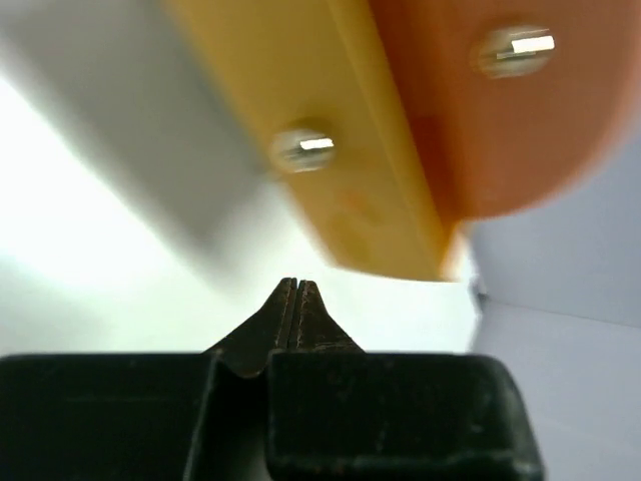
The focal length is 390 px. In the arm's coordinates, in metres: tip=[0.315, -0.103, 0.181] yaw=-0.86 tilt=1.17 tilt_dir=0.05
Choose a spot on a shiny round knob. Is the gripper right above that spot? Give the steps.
Shiny round knob: at (517, 50)
Going straight down, the gripper lands at: (94, 260)
Error right in the image ≈ 0.058 m
Error up in the image ≈ 0.093 m
Image right, in the arm's axes = (cos(yaw), sin(yaw)) = (cos(-0.86), sin(-0.86)) = (0.652, -0.758)
Image up, in the arm's axes = (-sin(yaw), cos(yaw)) = (0.758, 0.652)
Move = error right × image right + error up × image up = 0.058 × (0.652, -0.758) + 0.093 × (0.758, 0.652) = (0.108, 0.017) m
Target = tip + move = (0.315, -0.103) + (0.108, 0.017) = (0.423, -0.086) m
Length of the move = √(0.108² + 0.017²) = 0.109 m
Lined up (within 0.02 m)? 0.109 ≥ 0.02, so no
